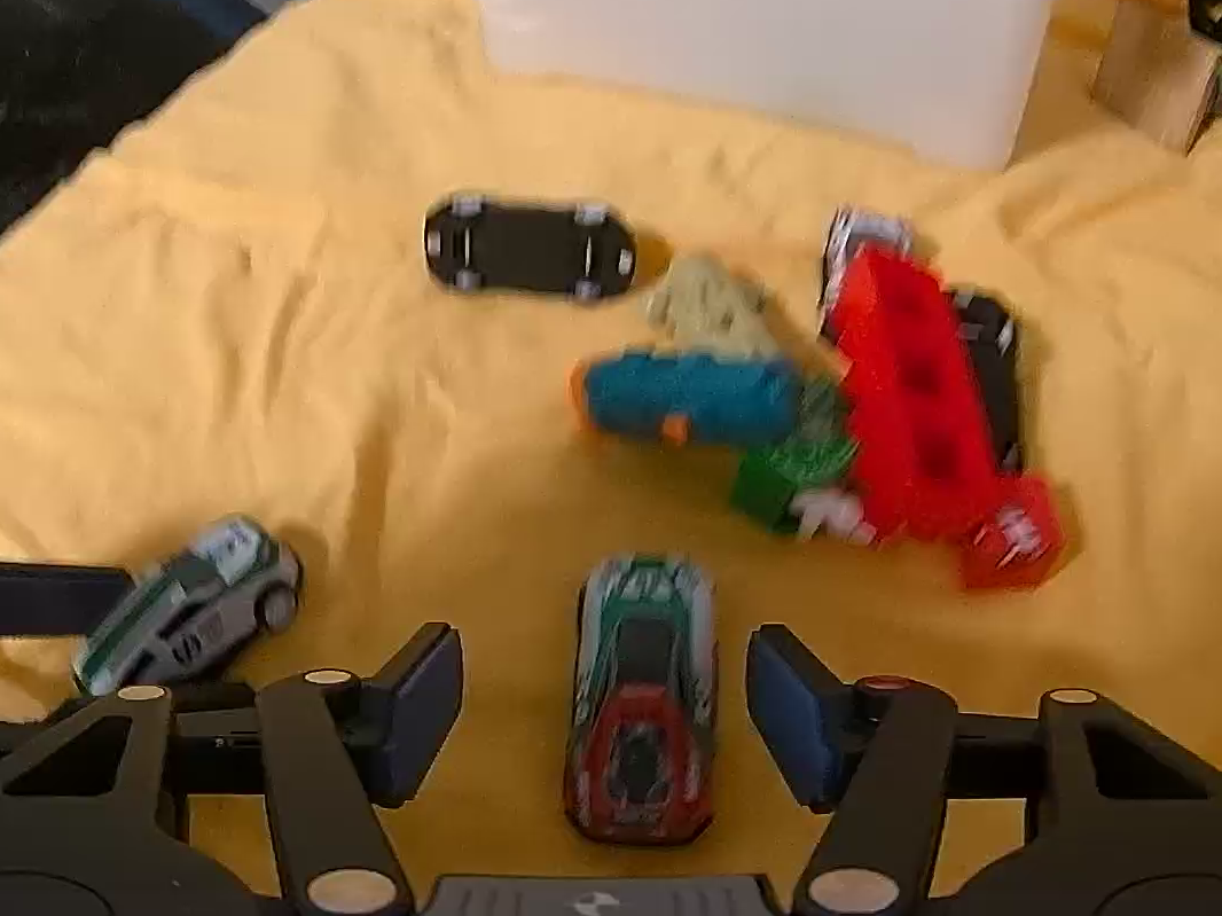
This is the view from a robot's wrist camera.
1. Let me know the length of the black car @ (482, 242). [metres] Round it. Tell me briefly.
Roughly 0.07 m.
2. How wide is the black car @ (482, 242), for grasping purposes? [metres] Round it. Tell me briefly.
The black car @ (482, 242): about 0.03 m.
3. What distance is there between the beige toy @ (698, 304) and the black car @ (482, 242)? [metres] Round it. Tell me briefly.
Just about 0.07 m.
